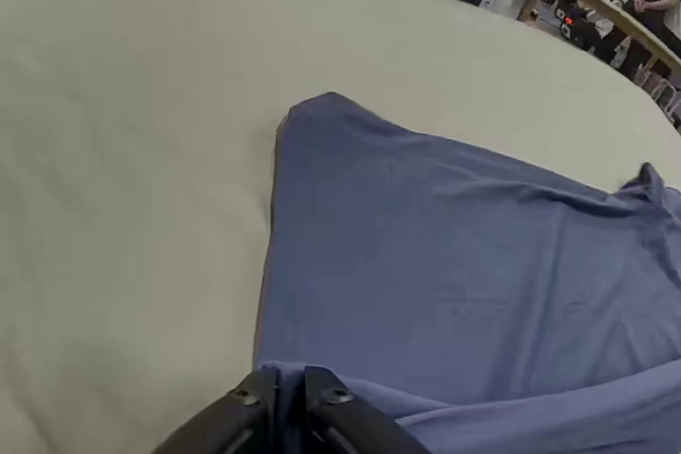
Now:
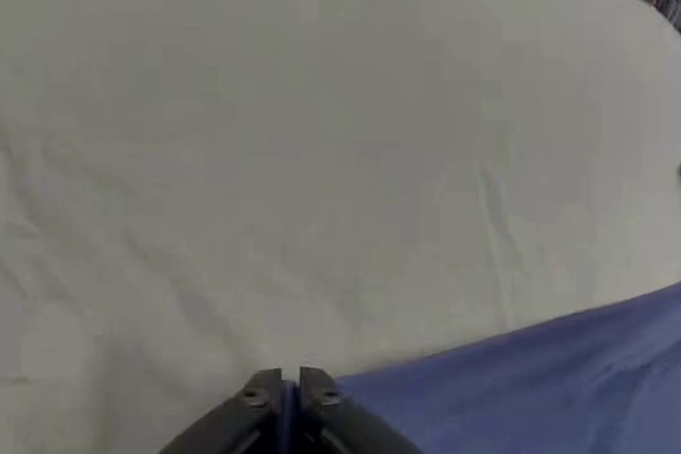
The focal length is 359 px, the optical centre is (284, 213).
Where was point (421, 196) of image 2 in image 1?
[404, 208]
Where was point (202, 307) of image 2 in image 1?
[227, 257]
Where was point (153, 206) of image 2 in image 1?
[196, 179]
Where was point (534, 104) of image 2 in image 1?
[508, 158]
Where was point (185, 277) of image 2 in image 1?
[216, 233]
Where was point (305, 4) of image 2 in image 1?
[331, 50]
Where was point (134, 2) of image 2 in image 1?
[188, 18]
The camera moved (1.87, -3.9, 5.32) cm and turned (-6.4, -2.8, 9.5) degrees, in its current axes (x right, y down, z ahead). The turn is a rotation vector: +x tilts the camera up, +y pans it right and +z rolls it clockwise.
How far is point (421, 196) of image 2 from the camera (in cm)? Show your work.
In image 1: (404, 208)
Lens distortion: too large to triangulate
Depth by eye ≈ 20.7 cm
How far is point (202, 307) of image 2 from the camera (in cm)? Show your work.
In image 1: (227, 257)
Lens distortion: small
Corrected for the turn = (227, 257) rotated by (6.4, 2.8, -9.5) degrees = (250, 224)
Shift in y = 224 − 307 = -83 px
Pixels from centre = 224 − 213 = 11 px
Depth = (focal length × move down − pixels from centre × move ahead) / shift = (359 × (-3.9) − 11 × 5.32) / (-83) = (-1400.1 − 58.52) / (-83) = -1458.62 / (-83) = 17.6 cm
